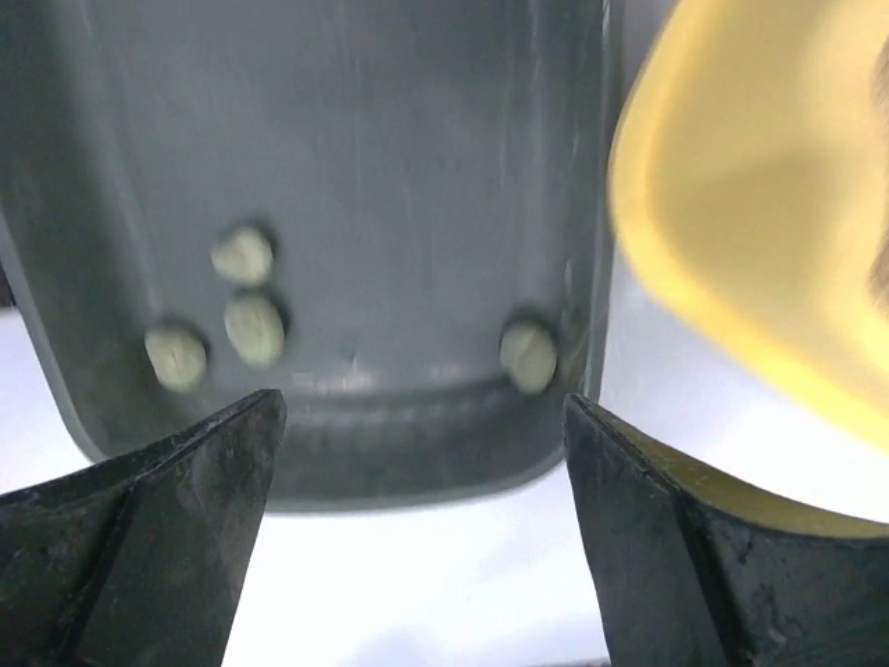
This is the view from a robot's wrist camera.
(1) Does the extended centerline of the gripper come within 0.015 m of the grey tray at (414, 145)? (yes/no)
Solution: no
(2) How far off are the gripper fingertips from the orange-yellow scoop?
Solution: 0.141 m
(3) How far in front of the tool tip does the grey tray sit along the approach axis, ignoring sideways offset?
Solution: 0.169 m
